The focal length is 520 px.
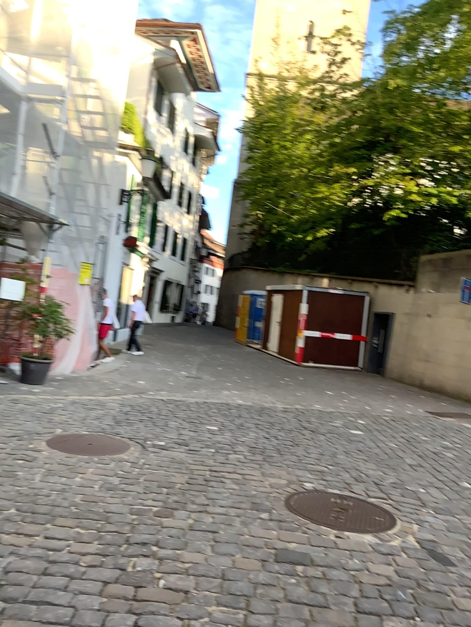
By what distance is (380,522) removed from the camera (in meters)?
3.40

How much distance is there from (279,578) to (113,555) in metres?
0.85

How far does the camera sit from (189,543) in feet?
9.38

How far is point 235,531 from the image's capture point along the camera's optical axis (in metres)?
3.08

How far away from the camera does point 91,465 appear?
3986mm

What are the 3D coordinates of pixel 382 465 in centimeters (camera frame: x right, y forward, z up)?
(137, 486, -148)

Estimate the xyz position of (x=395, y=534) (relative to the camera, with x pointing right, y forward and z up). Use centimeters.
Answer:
(101, 331, -144)

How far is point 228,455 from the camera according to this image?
4.64 m

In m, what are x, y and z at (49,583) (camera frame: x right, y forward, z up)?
(-0.84, 2.36, -1.25)

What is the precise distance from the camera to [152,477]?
3.87 metres

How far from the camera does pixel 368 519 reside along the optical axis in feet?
11.2

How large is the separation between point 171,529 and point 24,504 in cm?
93

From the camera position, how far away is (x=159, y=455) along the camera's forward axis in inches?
174

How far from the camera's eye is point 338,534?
10.6ft
